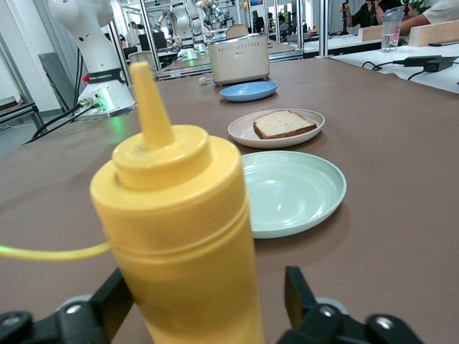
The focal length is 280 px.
Which side is the yellow squeeze bottle on compared to the mint-green plate at (295, 188) in the image, right or left? -> Left.
Should the gripper move up or down in the image if it needs to get closer to the yellow squeeze bottle? -> Up.
Will the fingertips go beyond the mint-green plate at (295, 188) if the gripper is pushed forward 0.1 m? -> No.
